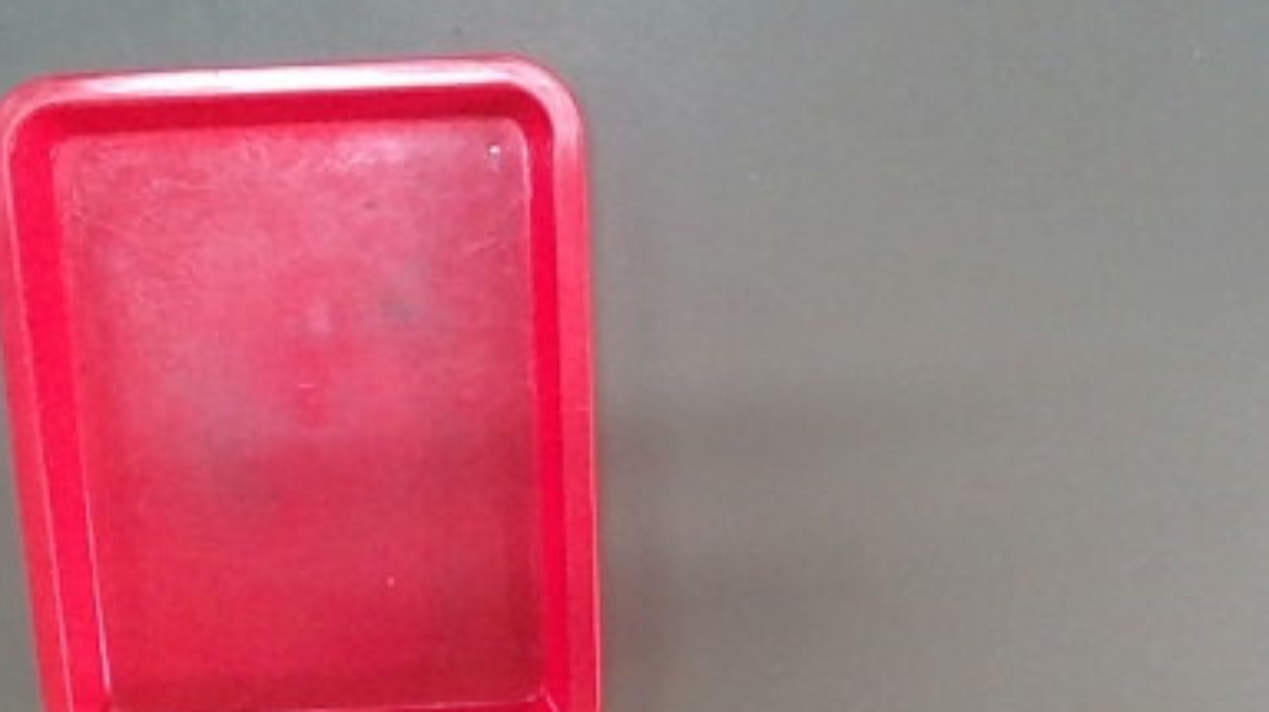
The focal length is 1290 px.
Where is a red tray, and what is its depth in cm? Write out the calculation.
Pixel: (296, 336)
Opposite edges: (14, 437), (590, 410)
Span in the image = sqrt((590 - 14)^2 + (437 - 410)^2) = 577 px
True span: about 26.4 cm
Depth = focal length * true span / span in the image = 1290 * 26.4 / 577 = 59.0 cm
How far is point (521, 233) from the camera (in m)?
0.596
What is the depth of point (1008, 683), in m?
0.646
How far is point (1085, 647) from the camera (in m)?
0.642
